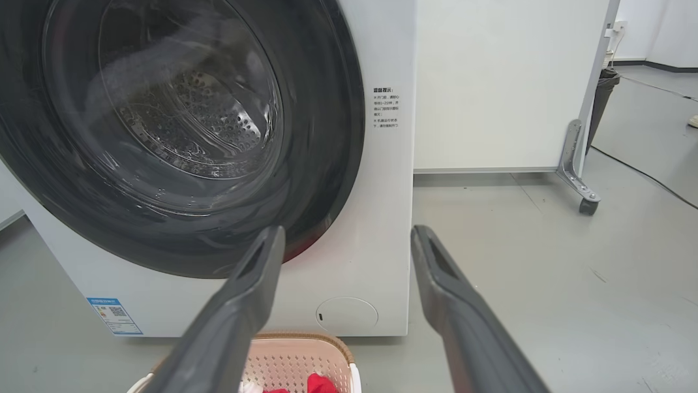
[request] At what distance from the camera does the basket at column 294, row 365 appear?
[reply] about 48.2 centimetres
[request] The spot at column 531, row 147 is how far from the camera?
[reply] about 100.5 centimetres
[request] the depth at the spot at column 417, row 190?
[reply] about 115.7 centimetres
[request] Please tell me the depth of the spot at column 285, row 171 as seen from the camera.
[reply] about 42.7 centimetres
